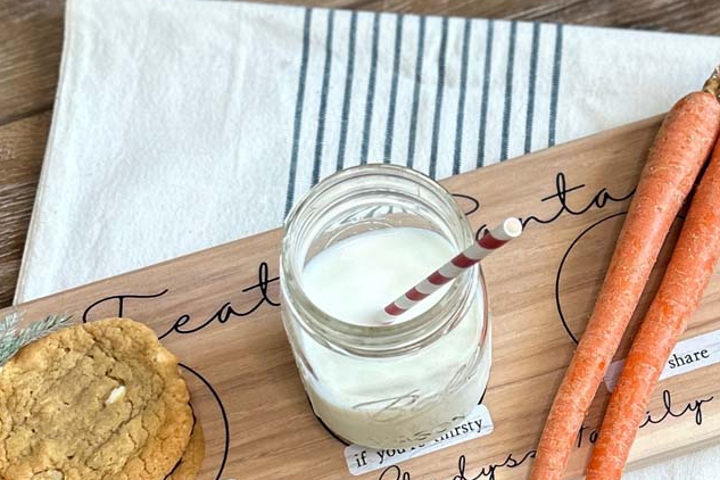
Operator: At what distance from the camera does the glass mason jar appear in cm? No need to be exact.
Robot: approximately 69 cm
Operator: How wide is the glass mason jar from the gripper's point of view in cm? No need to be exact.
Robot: approximately 7 cm
